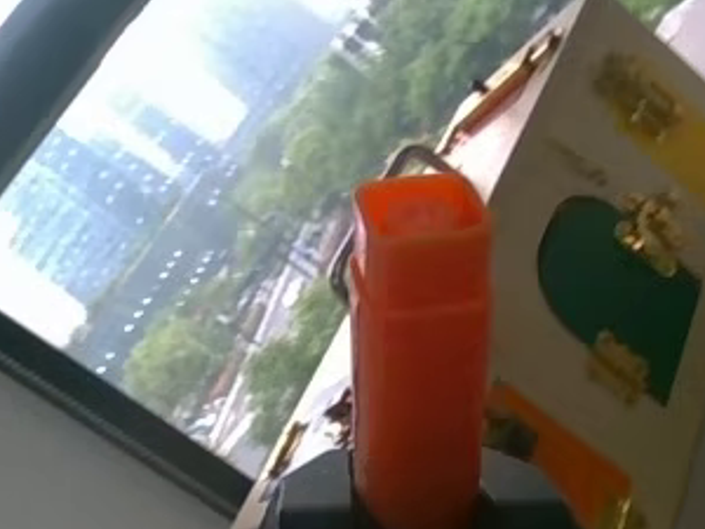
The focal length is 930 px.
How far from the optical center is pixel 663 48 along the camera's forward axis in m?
0.424

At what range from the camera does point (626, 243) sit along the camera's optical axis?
37.2 centimetres

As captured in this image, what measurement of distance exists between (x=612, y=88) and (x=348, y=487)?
347 mm

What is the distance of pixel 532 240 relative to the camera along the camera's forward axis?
34.3 centimetres

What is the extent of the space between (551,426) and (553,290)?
2.00 inches

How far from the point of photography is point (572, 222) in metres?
0.358

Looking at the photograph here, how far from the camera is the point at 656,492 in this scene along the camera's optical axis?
33.5 centimetres

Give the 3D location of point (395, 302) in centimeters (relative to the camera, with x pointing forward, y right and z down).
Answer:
(7.2, 0.3, 0.3)

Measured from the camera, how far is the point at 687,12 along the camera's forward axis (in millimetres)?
783

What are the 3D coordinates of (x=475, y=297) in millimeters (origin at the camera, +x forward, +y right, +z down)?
(74, 10, 3)

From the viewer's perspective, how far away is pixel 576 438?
0.325m

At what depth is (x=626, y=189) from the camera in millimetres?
382

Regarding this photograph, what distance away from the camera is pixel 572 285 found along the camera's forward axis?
347 millimetres

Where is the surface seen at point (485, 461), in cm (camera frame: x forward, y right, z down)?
(8.6, 1.2, 1.8)
